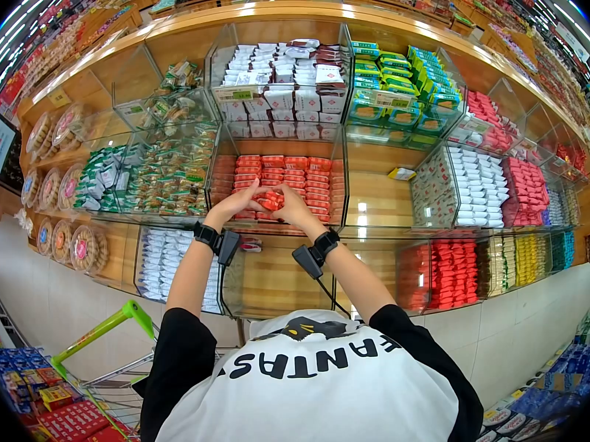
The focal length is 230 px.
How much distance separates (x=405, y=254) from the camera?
2.489 feet

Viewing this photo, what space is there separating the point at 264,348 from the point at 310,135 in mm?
491

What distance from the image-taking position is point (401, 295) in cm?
73.8

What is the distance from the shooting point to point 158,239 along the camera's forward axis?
0.626 metres

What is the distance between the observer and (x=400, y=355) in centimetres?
21.0

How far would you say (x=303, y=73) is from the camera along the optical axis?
0.442 meters

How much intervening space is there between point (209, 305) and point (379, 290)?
1.542 feet

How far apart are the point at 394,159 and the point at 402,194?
0.485ft

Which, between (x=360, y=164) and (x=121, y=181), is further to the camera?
(x=360, y=164)

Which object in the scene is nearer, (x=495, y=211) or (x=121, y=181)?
(x=495, y=211)

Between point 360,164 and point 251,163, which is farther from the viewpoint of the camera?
point 360,164

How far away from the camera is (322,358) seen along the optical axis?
22.8cm

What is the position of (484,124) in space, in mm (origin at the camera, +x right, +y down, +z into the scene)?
(502, -246, 396)

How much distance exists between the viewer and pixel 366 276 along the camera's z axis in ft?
1.184

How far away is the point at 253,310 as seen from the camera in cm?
78.4

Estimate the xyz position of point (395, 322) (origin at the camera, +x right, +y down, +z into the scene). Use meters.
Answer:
(0.143, 0.146, 0.277)

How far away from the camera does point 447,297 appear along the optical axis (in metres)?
0.603

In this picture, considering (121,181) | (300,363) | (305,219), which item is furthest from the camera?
(121,181)

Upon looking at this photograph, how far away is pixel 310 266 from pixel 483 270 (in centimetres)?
70.2

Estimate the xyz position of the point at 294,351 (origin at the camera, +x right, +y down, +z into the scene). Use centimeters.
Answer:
(-0.1, 15.9, 24.3)

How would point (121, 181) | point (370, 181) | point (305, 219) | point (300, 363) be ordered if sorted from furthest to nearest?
point (370, 181) > point (121, 181) > point (305, 219) > point (300, 363)

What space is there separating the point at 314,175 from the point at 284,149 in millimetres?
120

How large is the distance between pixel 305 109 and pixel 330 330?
446 mm
